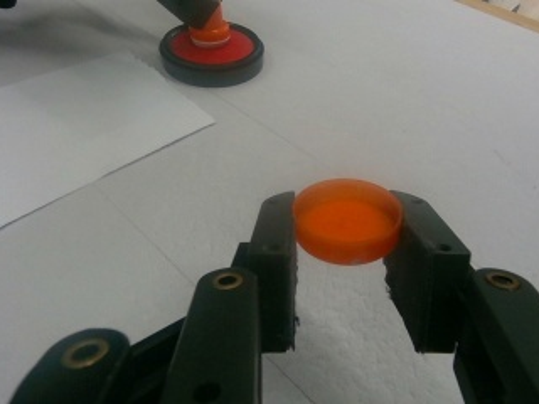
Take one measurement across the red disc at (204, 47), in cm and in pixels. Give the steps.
True size ≈ 5.4 cm
Opposite edges: (170, 48), (253, 46)
Apparent size = sqrt((253 - 170)^2 + (48 - 46)^2) = 83 px
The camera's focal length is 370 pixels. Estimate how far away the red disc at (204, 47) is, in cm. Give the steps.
Depth = focal length * true size / apparent size = 370 * 5.4 / 83 = 24.1 cm
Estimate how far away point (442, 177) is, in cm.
20.1
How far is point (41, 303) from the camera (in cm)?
13.4
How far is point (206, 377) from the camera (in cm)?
4.7
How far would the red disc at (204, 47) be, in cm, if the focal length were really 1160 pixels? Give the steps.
Depth = focal length * true size / apparent size = 1160 * 5.4 / 83 = 75.5 cm
